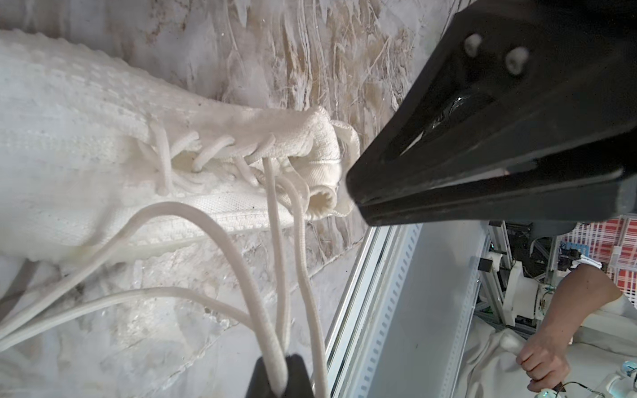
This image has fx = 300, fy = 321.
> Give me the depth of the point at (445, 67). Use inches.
Approximately 4.8 inches
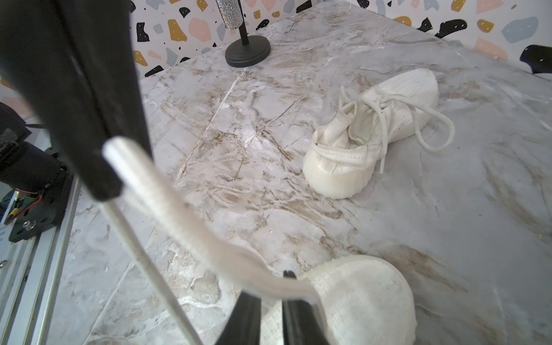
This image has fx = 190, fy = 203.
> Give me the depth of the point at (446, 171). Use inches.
Approximately 9.0 inches
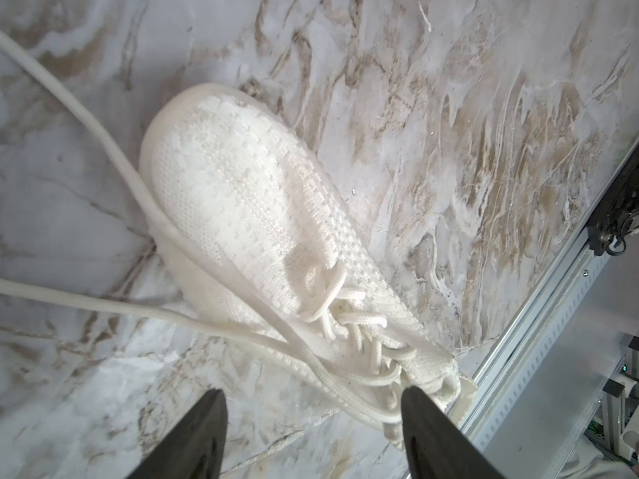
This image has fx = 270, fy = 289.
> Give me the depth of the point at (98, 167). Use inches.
Approximately 4.3 inches
